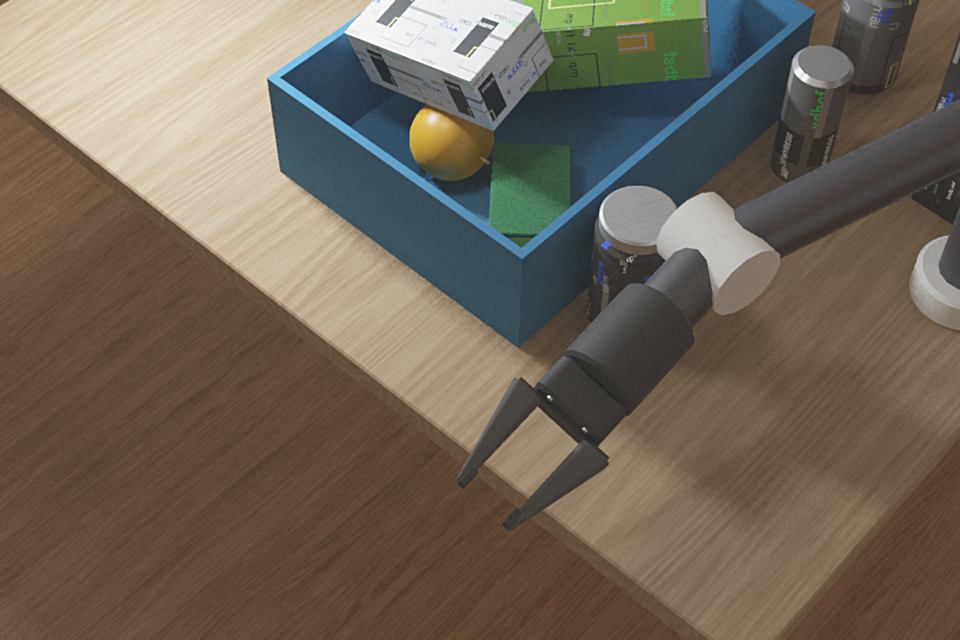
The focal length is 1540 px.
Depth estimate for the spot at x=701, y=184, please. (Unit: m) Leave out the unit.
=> 1.43
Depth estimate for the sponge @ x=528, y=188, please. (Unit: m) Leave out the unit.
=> 1.38
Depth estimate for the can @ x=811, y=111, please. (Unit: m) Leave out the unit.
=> 1.35
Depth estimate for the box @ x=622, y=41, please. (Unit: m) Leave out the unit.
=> 1.40
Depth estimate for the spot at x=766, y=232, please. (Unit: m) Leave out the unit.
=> 1.16
